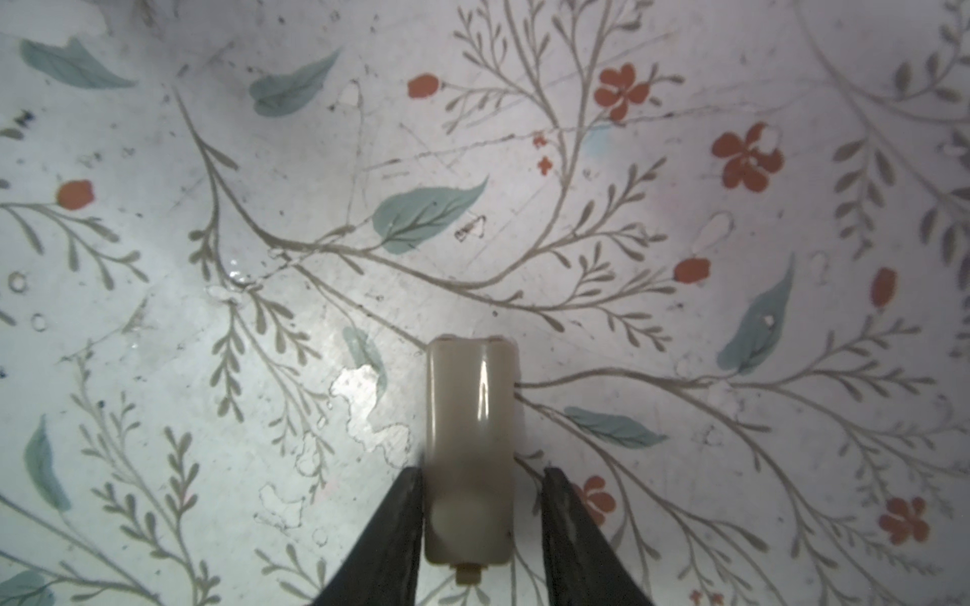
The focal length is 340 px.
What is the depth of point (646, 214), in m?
0.089
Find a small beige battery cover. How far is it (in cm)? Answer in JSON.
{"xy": [473, 367], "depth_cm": 8.5}
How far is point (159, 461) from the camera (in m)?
0.101
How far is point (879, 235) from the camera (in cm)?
8.7
